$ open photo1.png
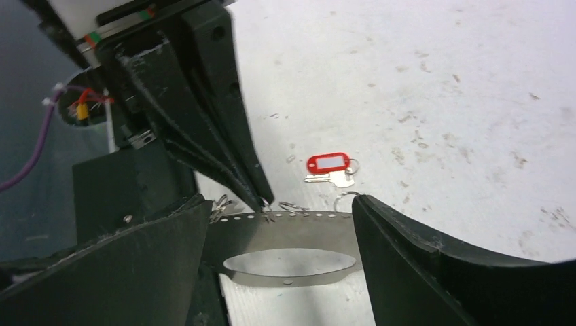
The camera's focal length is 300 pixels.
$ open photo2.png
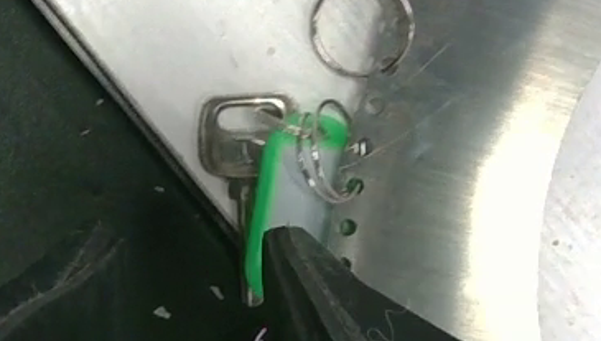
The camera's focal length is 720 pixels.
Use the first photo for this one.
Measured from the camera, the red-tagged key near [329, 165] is 33.4 centimeters away.
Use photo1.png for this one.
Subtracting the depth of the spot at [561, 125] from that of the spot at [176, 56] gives -20.9 centimeters.
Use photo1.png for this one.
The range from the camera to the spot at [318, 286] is 28.6 centimeters.
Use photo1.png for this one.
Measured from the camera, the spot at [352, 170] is 33.2 centimeters away.
